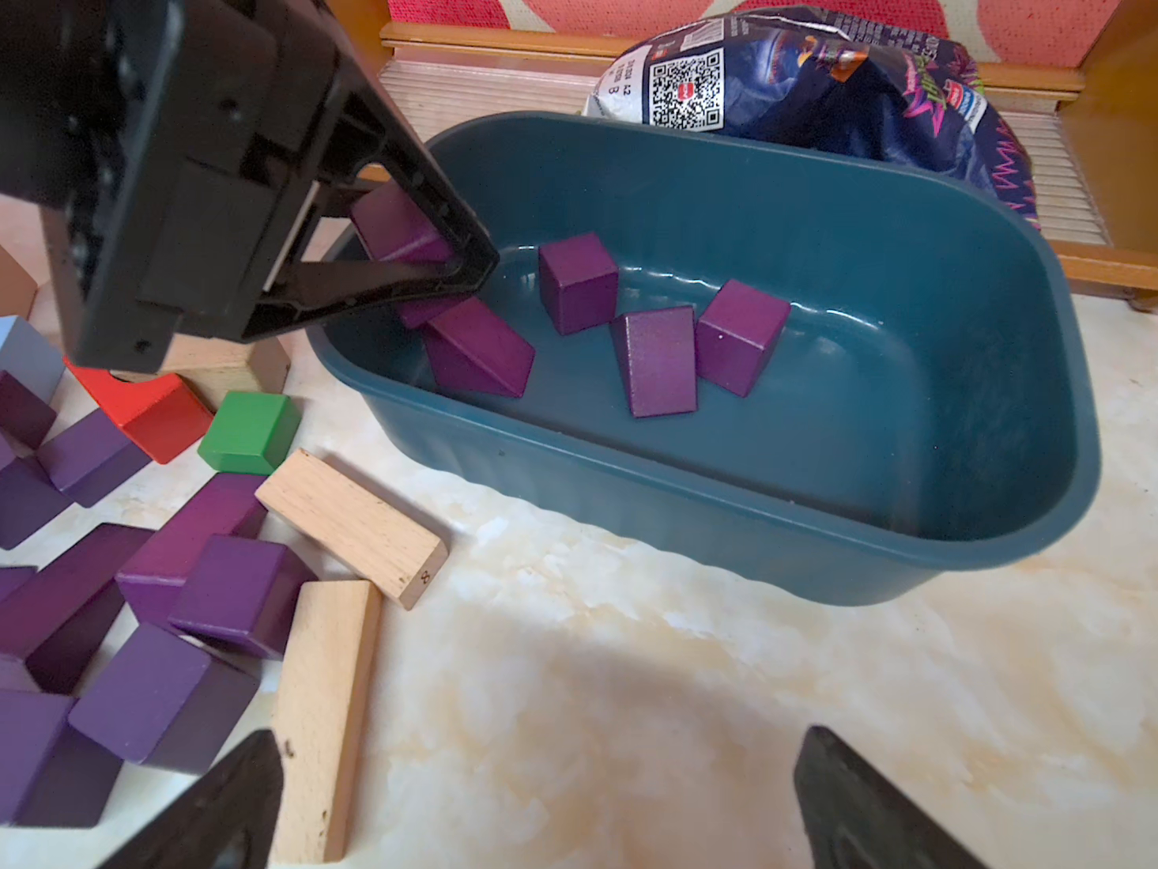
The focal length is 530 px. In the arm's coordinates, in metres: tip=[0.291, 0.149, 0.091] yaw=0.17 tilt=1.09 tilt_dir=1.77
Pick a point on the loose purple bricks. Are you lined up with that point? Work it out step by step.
Loose purple bricks: pixel (9, 485)
Spot straight below the gripper: (549, 804)
Offset right in the picture: about -0.206 m
Offset up in the picture: about 0.094 m
Picture right, in the arm's axes = (cos(yaw), sin(yaw)) = (cos(0.17), sin(0.17)) = (0.986, 0.169)
Picture up, in the arm's axes = (-sin(yaw), cos(yaw)) = (-0.169, 0.986)
Move = offset right * picture right + offset up * picture up = -0.206 * (0.986, 0.169) + 0.094 * (-0.169, 0.986) = (-0.219, 0.058) m
Goal = tip + move = (0.291, 0.149) + (-0.219, 0.058) = (0.072, 0.207) m
Length of the move = sqrt((-0.219)^2 + 0.058^2) = 0.227 m
Lined up (within 0.02 m)? 0.227 >= 0.02, so no
